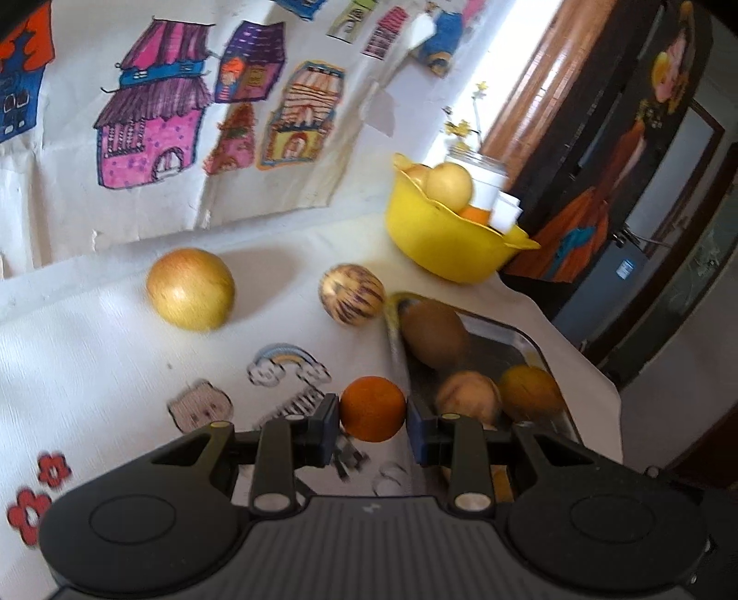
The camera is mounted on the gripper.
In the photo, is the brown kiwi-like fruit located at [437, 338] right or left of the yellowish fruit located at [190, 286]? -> Right
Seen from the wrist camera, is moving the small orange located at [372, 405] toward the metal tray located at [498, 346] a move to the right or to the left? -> Right
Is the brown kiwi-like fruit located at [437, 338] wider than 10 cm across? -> No
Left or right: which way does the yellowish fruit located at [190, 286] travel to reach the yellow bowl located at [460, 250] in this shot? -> Right
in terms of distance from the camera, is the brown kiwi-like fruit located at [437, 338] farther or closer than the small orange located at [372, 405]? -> Farther
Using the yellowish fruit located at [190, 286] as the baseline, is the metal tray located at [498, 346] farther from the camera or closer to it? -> Farther
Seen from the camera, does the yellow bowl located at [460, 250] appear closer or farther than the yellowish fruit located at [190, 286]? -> Farther
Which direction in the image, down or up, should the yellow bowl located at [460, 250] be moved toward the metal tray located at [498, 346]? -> Down
